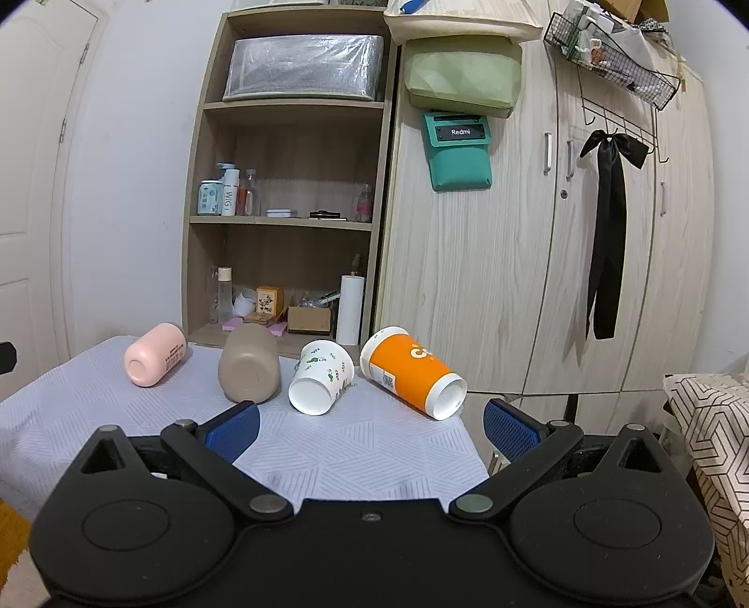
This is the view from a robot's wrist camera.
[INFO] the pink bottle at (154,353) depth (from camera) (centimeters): 37.7
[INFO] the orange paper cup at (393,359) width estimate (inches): 2.7
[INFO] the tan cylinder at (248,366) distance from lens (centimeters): 37.2
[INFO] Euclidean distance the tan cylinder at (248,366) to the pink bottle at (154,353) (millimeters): 136
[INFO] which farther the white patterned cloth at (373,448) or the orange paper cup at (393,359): orange paper cup
